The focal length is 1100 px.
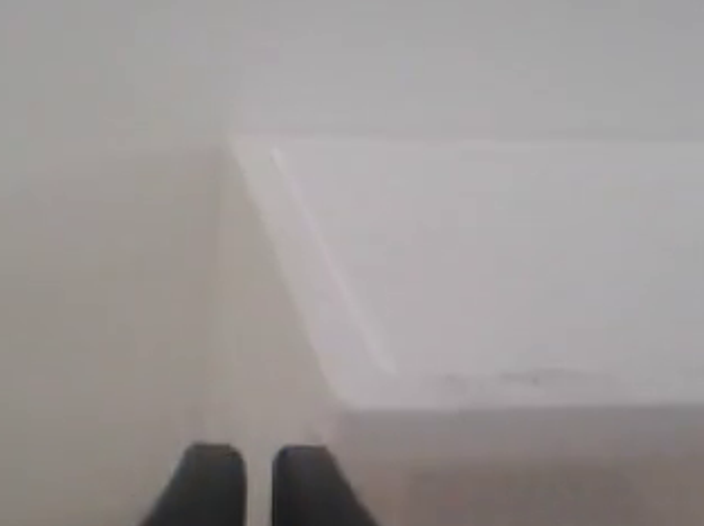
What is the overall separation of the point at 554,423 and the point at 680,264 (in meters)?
0.155

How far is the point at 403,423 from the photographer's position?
31.4 centimetres

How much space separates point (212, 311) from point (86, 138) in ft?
0.350

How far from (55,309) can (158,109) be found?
0.360 feet

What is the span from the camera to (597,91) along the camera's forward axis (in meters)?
0.547

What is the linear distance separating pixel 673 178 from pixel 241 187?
212 millimetres

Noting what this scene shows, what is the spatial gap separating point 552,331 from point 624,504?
0.060m

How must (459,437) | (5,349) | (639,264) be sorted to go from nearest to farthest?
(459,437), (639,264), (5,349)

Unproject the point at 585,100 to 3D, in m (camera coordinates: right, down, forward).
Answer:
(0.113, -0.079, 0.548)

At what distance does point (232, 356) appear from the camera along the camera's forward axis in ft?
1.675

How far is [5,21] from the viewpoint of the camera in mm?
463

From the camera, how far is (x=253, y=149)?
20.04 inches

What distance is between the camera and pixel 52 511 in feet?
1.855

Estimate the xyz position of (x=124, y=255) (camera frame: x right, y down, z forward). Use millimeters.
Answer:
(-108, -4, 518)

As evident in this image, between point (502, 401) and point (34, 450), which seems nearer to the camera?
point (502, 401)

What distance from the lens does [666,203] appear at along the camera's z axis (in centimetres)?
51.5

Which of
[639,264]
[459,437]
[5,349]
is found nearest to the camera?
[459,437]

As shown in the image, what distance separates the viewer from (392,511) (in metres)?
0.348

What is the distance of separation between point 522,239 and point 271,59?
0.140 metres

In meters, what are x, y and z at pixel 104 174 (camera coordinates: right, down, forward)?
(-0.113, -0.041, 0.500)

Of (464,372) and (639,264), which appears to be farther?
(639,264)

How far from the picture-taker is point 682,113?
0.563 m

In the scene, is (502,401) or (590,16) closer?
(502,401)
